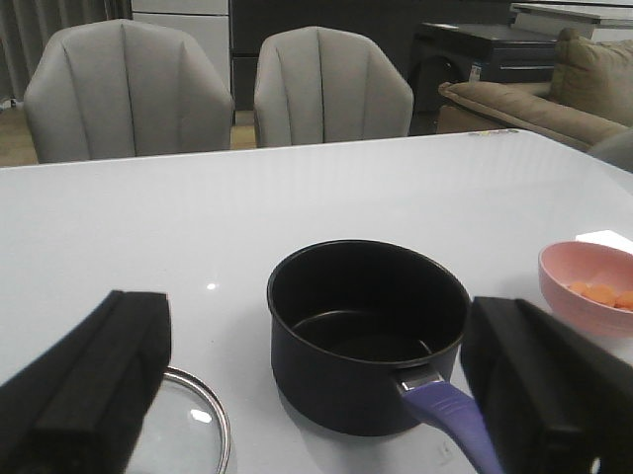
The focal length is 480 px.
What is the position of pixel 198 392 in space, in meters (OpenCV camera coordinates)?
(-0.099, 0.147, 0.405)

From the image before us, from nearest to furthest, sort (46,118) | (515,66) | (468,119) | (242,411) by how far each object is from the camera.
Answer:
1. (242,411)
2. (46,118)
3. (468,119)
4. (515,66)

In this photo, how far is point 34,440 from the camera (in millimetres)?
66

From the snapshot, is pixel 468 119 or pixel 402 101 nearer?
pixel 402 101

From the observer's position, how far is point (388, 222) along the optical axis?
2.322ft

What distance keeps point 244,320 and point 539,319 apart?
0.427 metres

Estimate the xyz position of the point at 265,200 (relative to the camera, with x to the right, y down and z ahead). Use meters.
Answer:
(-0.080, -0.022, 0.745)

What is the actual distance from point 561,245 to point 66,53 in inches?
46.14

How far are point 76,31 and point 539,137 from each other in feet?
3.767

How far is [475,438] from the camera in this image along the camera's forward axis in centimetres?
27.4

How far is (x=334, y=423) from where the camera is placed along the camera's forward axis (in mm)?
371

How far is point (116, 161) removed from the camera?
845 millimetres

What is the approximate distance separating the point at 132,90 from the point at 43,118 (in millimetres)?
244

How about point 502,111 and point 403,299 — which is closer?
point 403,299

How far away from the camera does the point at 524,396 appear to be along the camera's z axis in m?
0.078

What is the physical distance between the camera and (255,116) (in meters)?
1.292

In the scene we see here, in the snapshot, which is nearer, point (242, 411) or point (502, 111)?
point (242, 411)

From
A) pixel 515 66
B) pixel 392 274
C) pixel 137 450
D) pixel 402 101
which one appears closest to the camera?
pixel 137 450

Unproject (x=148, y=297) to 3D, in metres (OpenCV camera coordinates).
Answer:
(-0.035, 0.017, 0.100)

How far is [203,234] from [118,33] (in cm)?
87.5

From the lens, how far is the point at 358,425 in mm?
366

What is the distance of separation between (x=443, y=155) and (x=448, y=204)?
232mm

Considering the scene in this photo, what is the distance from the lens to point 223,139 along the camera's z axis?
1298 mm
